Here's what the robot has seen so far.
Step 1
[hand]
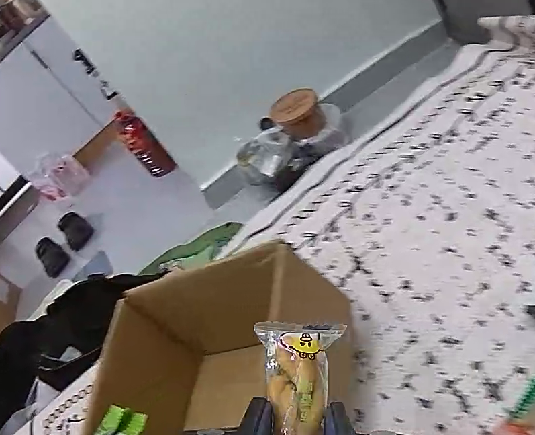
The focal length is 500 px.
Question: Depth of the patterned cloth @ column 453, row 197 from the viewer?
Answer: The depth is 0.37 m.

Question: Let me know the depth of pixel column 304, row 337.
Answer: Close to 0.14 m.

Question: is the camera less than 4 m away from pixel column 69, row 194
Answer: Yes.

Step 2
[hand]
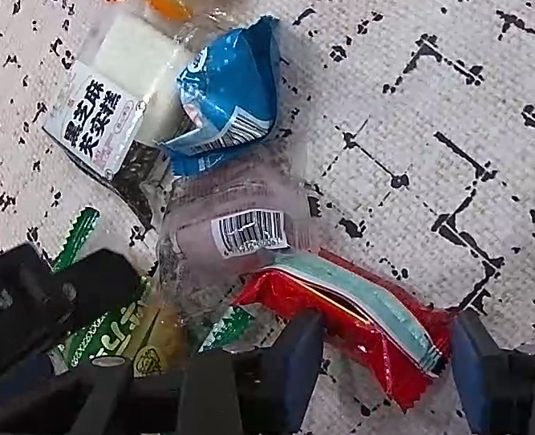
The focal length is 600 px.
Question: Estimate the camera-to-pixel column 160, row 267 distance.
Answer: 0.20 m.

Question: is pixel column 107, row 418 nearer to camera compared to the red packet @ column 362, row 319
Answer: Yes.

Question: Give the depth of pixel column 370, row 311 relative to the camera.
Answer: That's 0.14 m.

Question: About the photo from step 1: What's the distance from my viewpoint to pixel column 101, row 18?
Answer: That's 1.20 m.

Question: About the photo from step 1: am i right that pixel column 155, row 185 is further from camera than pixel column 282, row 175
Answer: Yes.

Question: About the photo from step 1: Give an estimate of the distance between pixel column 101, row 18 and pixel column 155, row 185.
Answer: 0.77 m or so.

